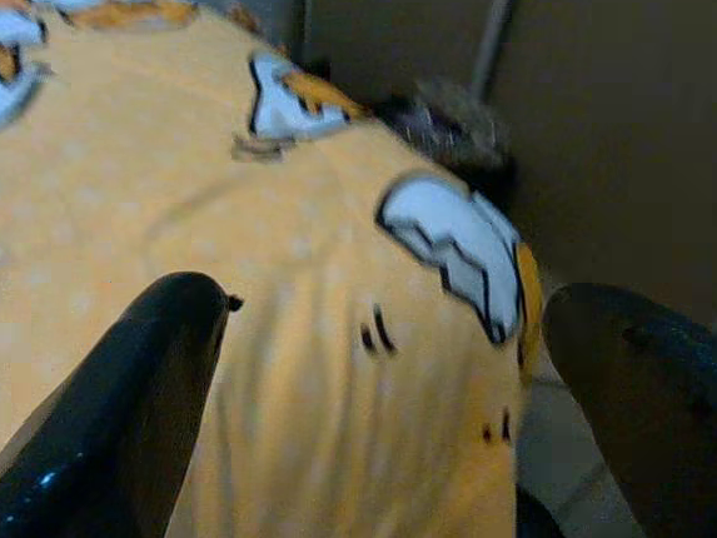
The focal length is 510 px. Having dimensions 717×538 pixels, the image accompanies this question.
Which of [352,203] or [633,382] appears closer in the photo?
[633,382]

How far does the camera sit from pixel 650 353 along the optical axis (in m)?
0.072

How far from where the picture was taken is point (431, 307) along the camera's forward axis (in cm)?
27.9

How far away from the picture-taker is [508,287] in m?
0.324

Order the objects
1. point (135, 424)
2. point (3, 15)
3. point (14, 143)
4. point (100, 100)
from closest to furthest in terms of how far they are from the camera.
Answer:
point (135, 424), point (14, 143), point (100, 100), point (3, 15)

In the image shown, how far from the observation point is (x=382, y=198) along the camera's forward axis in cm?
30.7

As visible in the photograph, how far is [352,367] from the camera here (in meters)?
0.247

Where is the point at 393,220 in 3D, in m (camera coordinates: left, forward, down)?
(-0.021, 0.298, -0.029)

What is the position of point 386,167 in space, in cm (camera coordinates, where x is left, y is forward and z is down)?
(-1.8, 33.2, -6.7)

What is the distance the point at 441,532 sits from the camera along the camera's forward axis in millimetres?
348

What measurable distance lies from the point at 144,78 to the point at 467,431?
330 mm

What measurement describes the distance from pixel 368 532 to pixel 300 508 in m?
0.060

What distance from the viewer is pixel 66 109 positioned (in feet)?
1.040

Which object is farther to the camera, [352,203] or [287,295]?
[352,203]

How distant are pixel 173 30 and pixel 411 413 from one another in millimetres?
387

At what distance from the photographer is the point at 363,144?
0.346 m

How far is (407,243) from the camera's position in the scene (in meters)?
0.291

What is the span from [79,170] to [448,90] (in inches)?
35.84

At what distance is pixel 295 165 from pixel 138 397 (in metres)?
0.260

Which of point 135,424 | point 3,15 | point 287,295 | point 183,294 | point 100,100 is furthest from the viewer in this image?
point 3,15

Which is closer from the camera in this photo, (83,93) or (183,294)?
(183,294)

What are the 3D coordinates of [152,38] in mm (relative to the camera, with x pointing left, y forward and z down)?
(176, 422, -197)
